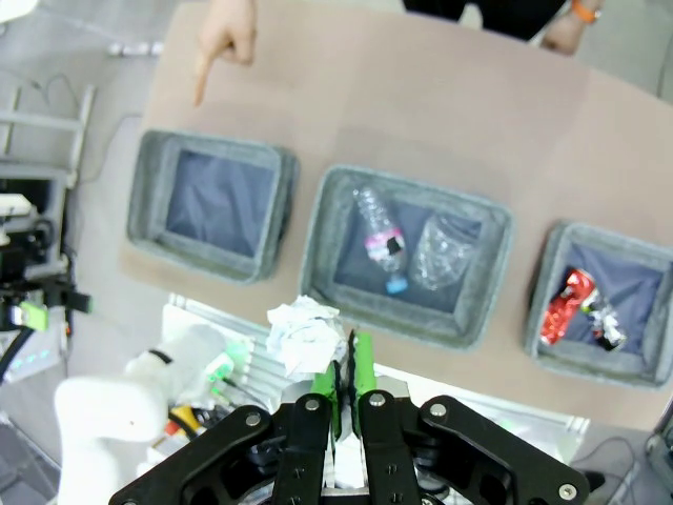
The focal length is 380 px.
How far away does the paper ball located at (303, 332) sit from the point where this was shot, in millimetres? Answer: I'd estimate 131 millimetres.
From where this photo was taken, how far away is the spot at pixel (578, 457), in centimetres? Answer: 142.3 centimetres from the camera.
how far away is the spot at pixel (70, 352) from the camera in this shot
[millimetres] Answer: Close to 2090 millimetres.
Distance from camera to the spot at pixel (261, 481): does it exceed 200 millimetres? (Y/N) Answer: N.
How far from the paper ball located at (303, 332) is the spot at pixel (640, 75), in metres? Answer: Straight line: 1.862 metres.
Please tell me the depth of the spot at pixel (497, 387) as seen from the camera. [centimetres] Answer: 60.3 centimetres, roughly.
